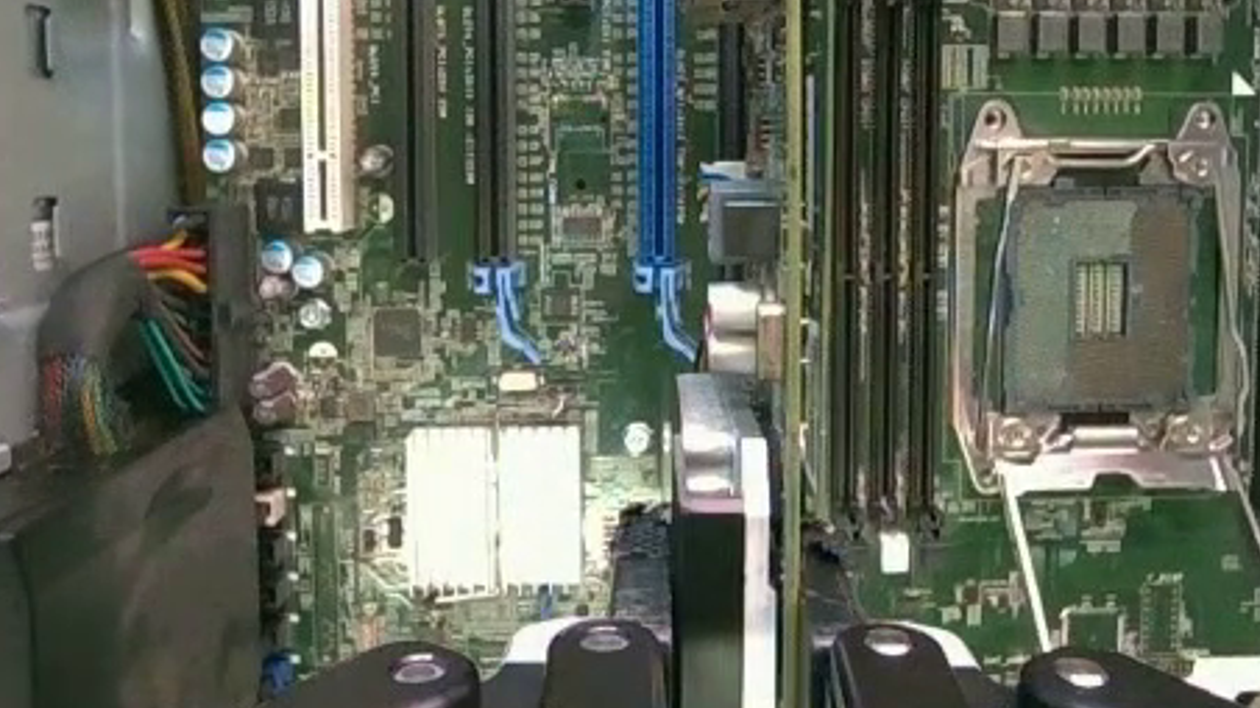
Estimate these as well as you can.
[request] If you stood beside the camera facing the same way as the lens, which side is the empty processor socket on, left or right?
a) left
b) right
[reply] b
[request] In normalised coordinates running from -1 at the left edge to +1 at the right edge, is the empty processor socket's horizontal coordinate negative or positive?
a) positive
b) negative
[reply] a
